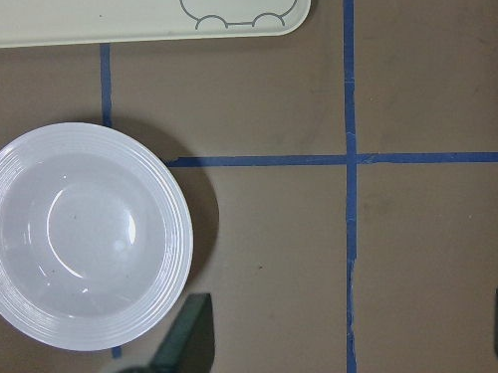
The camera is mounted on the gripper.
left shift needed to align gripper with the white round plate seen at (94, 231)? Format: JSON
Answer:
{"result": true}
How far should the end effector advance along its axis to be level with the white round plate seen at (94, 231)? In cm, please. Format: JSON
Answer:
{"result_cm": 30.3}
